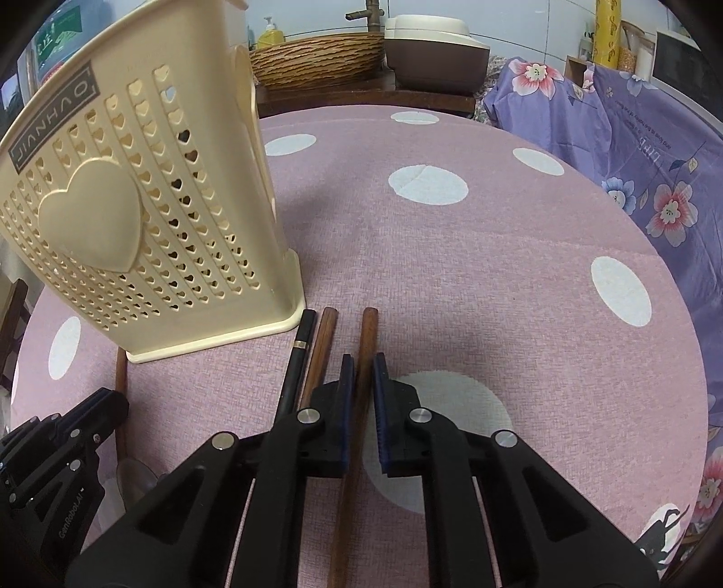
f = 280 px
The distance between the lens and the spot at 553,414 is 4.1 in.
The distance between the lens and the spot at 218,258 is 3.9 in.
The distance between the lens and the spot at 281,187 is 9.3 in.
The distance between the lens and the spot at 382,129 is 12.3 in.
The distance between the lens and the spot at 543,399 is 4.3 in.
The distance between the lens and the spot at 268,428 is 4.4 in.
